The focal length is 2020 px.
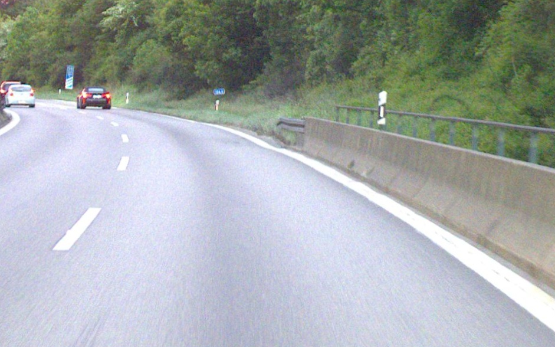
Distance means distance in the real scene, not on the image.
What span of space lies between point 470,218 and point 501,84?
1307 inches

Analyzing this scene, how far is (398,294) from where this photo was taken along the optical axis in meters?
14.8

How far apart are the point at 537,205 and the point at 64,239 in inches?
176

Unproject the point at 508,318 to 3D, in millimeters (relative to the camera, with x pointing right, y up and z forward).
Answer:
(1549, -966, 13591)

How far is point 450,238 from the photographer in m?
19.9

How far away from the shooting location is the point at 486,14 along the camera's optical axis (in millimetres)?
68995

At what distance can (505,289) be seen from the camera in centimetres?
1528

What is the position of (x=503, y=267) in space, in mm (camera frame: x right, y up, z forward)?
(1908, -784, 17091)

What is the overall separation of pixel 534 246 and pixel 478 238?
7.16ft

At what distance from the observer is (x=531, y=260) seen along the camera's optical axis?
1765 cm

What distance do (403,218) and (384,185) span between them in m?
6.40

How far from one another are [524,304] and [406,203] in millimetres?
11290

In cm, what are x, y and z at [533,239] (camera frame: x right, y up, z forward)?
(226, -58, 1786)

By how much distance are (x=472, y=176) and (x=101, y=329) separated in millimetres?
11362

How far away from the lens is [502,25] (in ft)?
193

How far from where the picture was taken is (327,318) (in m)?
13.3

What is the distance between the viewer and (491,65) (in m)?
65.9

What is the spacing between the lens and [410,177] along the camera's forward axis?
29.4 metres
